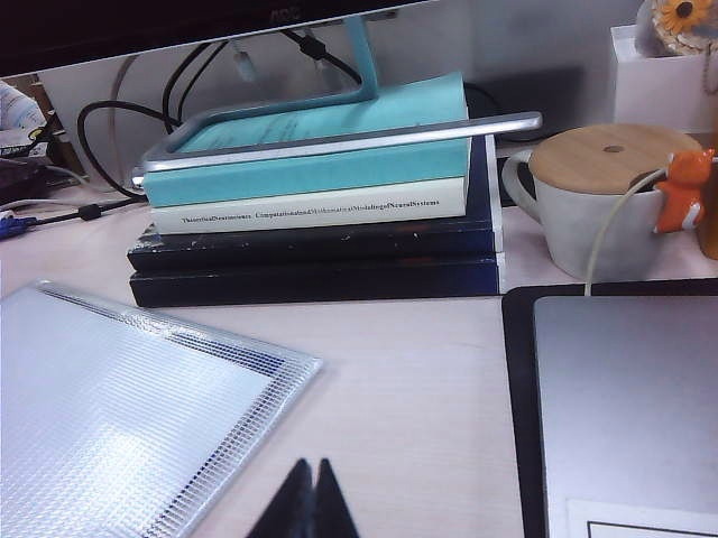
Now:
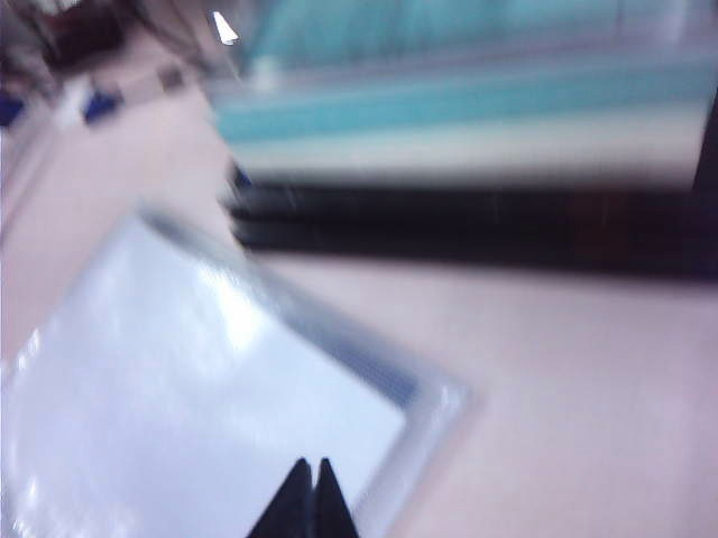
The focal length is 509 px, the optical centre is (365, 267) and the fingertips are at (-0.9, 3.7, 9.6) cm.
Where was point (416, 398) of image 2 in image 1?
[281, 369]
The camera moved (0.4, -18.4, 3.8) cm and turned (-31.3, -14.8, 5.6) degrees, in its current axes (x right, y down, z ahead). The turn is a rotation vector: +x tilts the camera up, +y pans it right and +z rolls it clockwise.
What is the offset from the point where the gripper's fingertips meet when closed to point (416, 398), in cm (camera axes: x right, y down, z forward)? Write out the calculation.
Same point in image 1: (281, 369)
Lens distortion: small
Corrected for the turn = (281, 369) rotated by (31.3, 14.8, -5.6) degrees = (412, 83)
Parallax in y = 83 − 398 = -315 px
Pixels from centre = 83 − 267 = -184 px
Depth = (focal length × move down − pixels from centre × move ahead) ÷ parallax = (509 × (-18.4) − (-184) × 3.8) ÷ (-315) = (-9365.6 − (-699.2)) ÷ (-315) = -8666.4 ÷ (-315) = 27.5 cm
Right of the camera = (x − centre x) × depth ÷ focal length = (416 − 365) × 27.5 ÷ 509 = 2.8 cm
Down from the camera = (y − centre y) × depth ÷ focal length = (398 − 267) × 27.5 ÷ 509 = 7.1 cm
Offset = (right, down, depth) − fingertips = (2.8, 7.1, 27.5) − (-0.9, 3.7, 9.6) = (3.7, 3.4, 17.9) cm
Would closing now pinch that exact spot? no
